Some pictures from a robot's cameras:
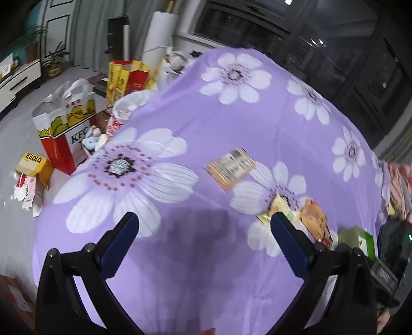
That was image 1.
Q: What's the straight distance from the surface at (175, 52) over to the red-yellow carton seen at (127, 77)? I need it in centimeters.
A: 31.1 cm
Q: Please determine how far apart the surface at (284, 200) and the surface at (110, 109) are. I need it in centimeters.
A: 70.5 cm
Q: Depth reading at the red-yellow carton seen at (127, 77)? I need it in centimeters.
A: 59.0 cm
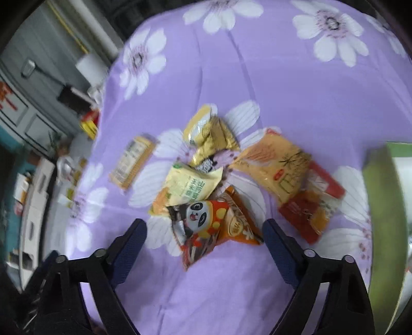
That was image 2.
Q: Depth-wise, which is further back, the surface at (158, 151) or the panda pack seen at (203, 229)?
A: the surface at (158, 151)
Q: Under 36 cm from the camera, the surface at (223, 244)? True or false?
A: true
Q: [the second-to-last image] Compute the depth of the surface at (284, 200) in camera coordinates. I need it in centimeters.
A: 32.6 cm
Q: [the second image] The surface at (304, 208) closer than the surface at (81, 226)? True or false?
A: true
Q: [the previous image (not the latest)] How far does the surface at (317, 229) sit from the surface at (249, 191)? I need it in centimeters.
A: 19.4 cm
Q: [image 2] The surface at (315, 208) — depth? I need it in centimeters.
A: 13.4 cm
